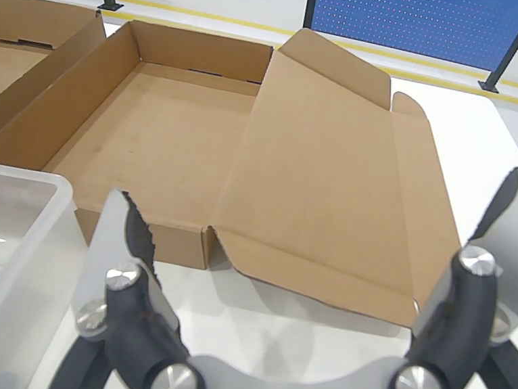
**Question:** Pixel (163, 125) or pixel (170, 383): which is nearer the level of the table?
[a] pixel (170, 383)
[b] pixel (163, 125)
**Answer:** [b]

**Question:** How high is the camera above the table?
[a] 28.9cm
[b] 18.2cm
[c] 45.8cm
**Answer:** [a]

